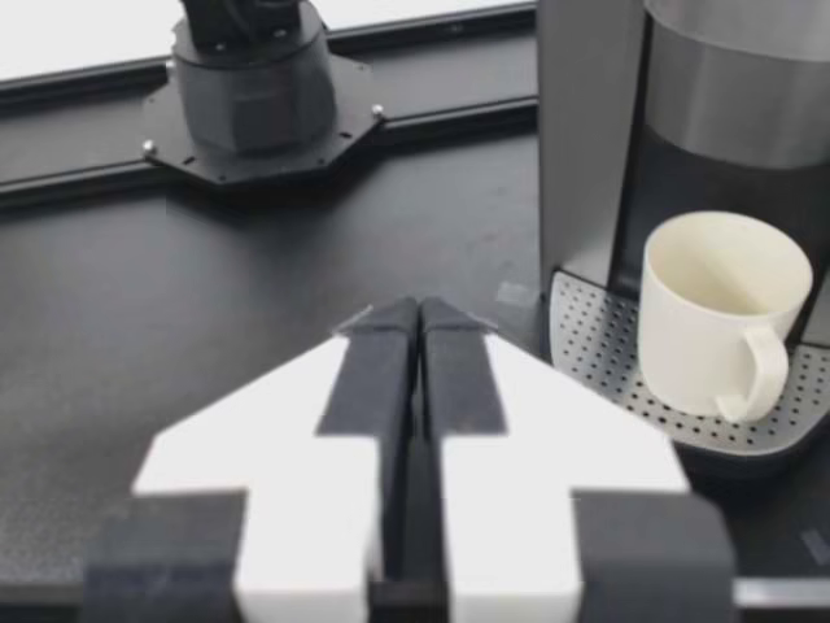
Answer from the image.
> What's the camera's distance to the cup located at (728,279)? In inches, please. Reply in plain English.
The estimated depth of the cup located at (728,279) from the camera is 17.7 inches.
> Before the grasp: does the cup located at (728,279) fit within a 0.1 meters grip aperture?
Yes
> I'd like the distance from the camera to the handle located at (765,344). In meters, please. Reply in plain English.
The handle located at (765,344) sits 0.382 meters from the camera.
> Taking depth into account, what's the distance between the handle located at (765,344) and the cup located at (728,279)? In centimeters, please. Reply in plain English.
The actual distance between the handle located at (765,344) and the cup located at (728,279) is close to 7.5 centimeters.
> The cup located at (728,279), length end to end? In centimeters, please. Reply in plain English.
The true length of the cup located at (728,279), not its pixel size, is 10.7 centimeters.
